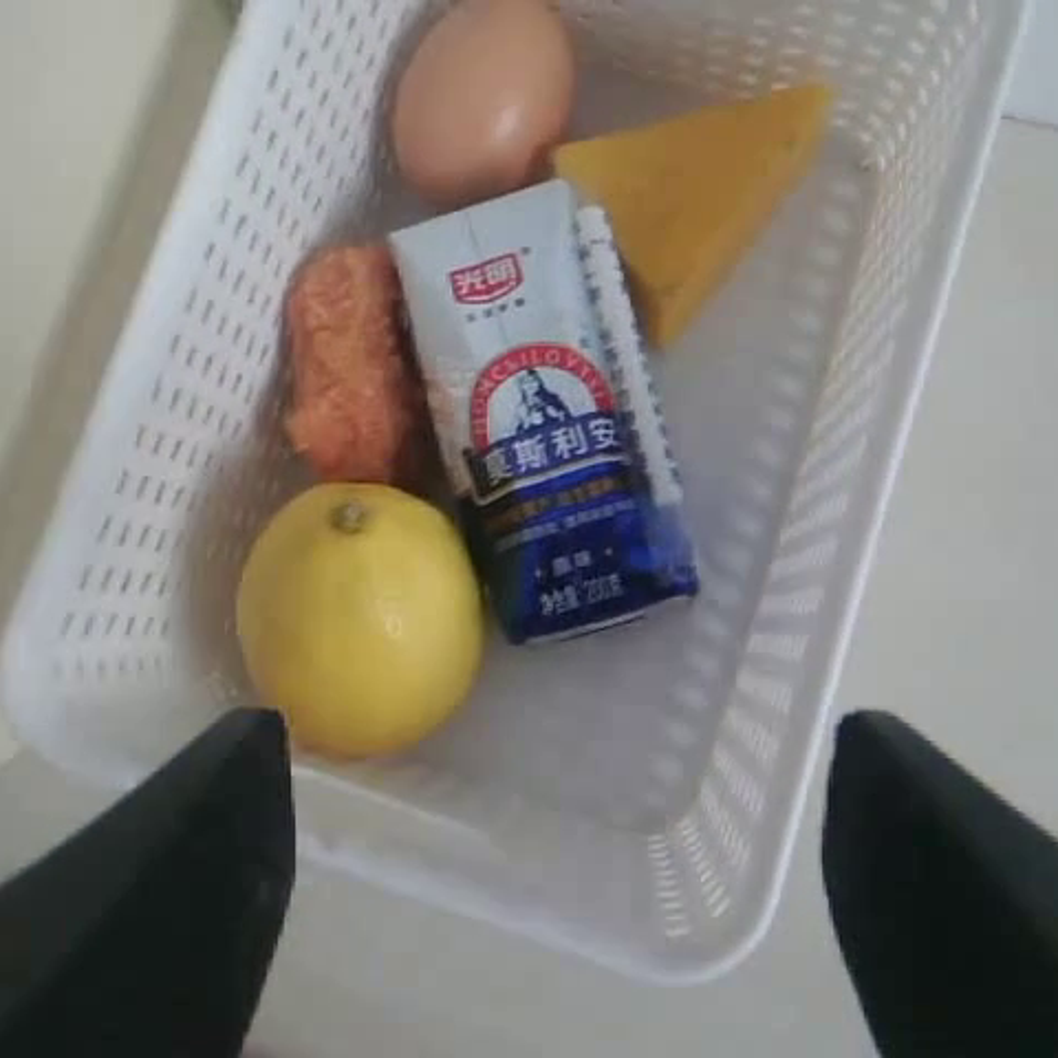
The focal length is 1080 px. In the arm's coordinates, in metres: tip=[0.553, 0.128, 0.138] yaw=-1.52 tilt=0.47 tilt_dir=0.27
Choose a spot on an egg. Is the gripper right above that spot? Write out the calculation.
Egg: at (483, 100)
Where the gripper would land: (615, 682)
Error right in the image ≈ -0.032 m
Error up in the image ≈ 0.140 m
Image right, in the arm's axes = (cos(yaw), sin(yaw)) = (cos(-1.52), sin(-1.52)) = (0.051, -0.999)
Image up, in the arm's axes = (-sin(yaw), cos(yaw)) = (0.999, 0.051)
Move = error right · image right + error up · image up = -0.032 · (0.051, -0.999) + 0.140 · (0.999, 0.051) = (0.138, 0.039) m
Goal = tip + move = (0.553, 0.128) + (0.138, 0.039) = (0.691, 0.167) m
Length of the move = √(0.138² + 0.039²) = 0.143 m
Lined up (within 0.02 m)? 0.143 ≥ 0.02, so no
